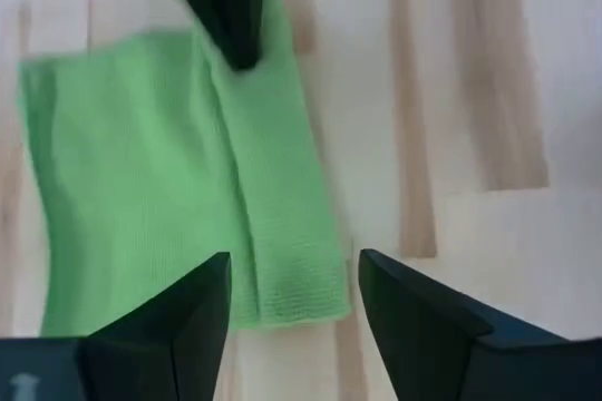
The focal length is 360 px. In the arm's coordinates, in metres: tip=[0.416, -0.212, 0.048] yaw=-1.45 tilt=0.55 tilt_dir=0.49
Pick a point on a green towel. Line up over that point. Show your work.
Green towel: at (173, 149)
Spot straight below the gripper: (307, 266)
Offset right in the picture ≈ -0.068 m
Offset up in the picture ≈ 0.060 m
Picture right, in the arm's axes = (cos(yaw), sin(yaw)) = (cos(-1.45), sin(-1.45)) = (0.121, -0.993)
Picture up, in the arm's axes = (-sin(yaw), cos(yaw)) = (0.993, 0.121)
Move = offset right × picture right + offset up × picture up = -0.068 × (0.121, -0.993) + 0.060 × (0.993, 0.121) = (0.051, 0.075) m
New position = tip + move = (0.416, -0.212) + (0.051, 0.075) = (0.467, -0.137) m
Distance to move = √(0.051² + 0.075²) = 0.091 m
Lined up to begin with (within 0.02 m)? 0.091 ≥ 0.02, so no
